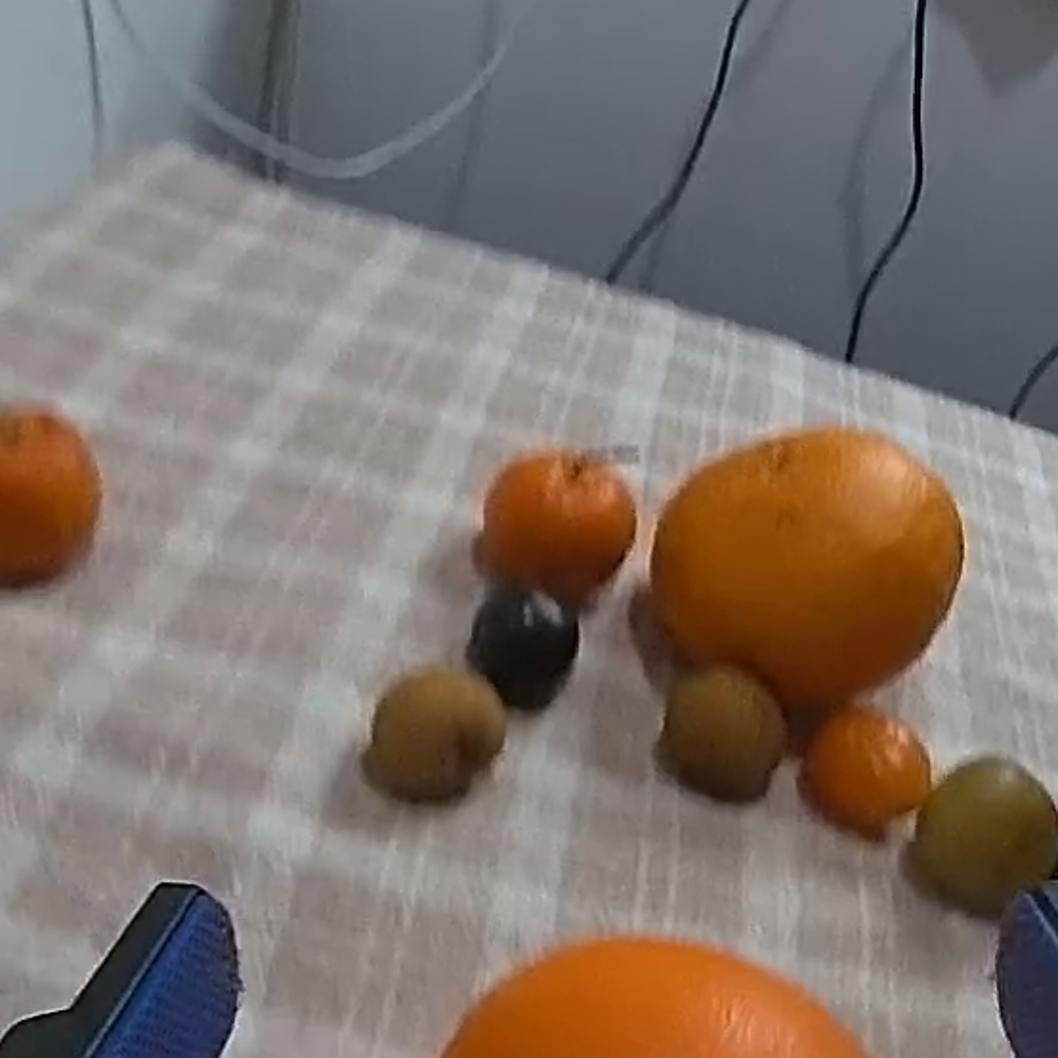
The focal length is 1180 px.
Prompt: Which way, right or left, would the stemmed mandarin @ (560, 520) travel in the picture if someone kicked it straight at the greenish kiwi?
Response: right

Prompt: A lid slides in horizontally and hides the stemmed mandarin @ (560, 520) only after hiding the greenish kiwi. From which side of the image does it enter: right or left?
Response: right

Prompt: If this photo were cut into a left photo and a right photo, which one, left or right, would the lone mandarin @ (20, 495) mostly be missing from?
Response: right

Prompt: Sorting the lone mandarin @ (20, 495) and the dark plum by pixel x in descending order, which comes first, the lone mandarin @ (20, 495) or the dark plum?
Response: the dark plum

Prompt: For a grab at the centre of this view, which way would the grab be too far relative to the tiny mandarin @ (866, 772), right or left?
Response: left

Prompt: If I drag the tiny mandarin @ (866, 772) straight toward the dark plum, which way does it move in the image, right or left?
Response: left

